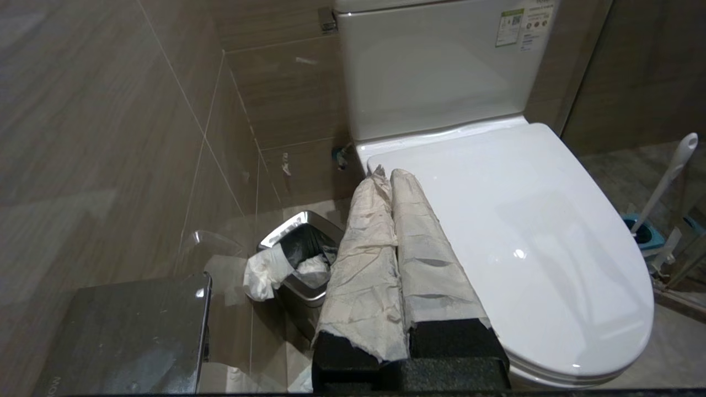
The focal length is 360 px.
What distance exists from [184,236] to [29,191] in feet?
0.79

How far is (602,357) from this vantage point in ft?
1.49

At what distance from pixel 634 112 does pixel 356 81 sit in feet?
3.53

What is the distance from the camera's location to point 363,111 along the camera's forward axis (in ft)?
2.48

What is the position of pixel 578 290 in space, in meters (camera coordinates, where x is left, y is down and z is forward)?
(-0.322, 0.123, 0.514)

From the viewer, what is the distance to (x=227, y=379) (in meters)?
0.33

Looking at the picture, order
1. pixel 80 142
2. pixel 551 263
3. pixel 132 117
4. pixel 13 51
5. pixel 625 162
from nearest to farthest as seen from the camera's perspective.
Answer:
pixel 13 51 < pixel 80 142 < pixel 132 117 < pixel 551 263 < pixel 625 162

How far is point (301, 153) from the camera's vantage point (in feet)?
3.78

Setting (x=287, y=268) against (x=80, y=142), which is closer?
(x=80, y=142)

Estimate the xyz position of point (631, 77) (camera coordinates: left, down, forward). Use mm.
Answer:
(-854, -397, 1095)

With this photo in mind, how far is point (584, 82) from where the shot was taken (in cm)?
107.6

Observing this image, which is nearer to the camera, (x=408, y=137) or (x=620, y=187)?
(x=408, y=137)

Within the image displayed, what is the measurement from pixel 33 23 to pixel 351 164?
949 millimetres

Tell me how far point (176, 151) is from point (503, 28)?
0.62 metres

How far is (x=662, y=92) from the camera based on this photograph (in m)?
1.16

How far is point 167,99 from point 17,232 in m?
0.32

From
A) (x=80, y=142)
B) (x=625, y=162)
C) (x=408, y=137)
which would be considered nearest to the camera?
(x=80, y=142)

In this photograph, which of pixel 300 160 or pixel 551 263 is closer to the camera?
pixel 551 263

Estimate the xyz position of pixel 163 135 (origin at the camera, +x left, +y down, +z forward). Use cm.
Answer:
(25.3, -9.3, 47.0)

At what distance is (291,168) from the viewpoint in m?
1.19

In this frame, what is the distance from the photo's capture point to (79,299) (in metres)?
0.27

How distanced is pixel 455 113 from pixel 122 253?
697mm

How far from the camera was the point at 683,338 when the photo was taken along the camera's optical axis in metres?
0.88
